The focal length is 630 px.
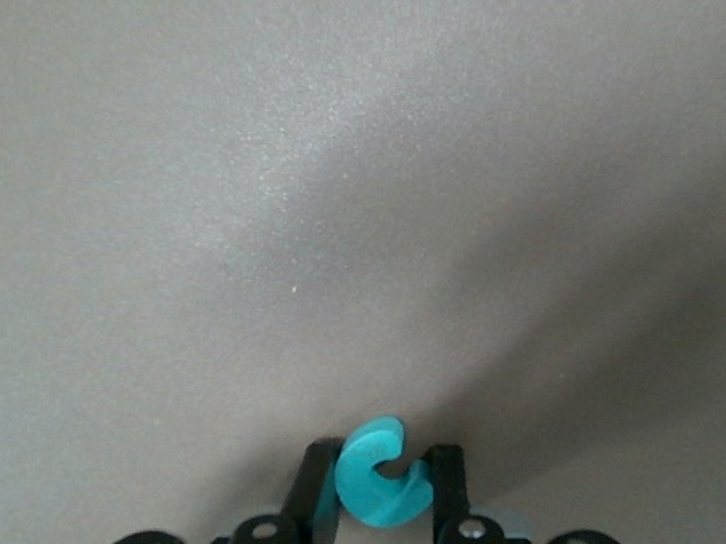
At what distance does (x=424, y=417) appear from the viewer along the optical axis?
0.506 feet

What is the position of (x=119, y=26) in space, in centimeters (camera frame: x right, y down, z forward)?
(-5.7, -5.8, 15.0)

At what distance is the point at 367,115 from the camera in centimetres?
14.5

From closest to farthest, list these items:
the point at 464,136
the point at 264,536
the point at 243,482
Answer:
the point at 264,536 → the point at 464,136 → the point at 243,482

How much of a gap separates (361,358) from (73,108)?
0.09m

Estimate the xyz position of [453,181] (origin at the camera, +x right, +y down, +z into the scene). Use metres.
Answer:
(0.021, -0.021, 0.145)

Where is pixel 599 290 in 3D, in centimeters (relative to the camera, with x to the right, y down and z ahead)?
(5.6, 0.4, 14.4)

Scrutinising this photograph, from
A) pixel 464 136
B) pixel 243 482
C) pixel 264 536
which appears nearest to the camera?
pixel 264 536

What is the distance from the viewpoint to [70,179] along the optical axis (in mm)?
157

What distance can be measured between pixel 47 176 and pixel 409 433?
109 mm

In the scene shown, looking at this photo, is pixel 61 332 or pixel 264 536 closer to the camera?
pixel 264 536

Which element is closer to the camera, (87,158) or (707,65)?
(707,65)

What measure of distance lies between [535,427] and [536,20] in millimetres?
97

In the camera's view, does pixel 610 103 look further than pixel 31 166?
No

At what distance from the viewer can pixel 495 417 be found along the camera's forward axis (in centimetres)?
15.2

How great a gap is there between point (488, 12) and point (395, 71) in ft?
0.08

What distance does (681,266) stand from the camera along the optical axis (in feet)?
0.46

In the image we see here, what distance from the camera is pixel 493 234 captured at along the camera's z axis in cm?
14.5

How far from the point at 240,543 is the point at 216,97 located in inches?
3.81

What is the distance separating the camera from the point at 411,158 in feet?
0.48

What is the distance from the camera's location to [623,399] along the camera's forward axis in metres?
0.15

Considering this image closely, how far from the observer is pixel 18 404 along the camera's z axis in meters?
0.17
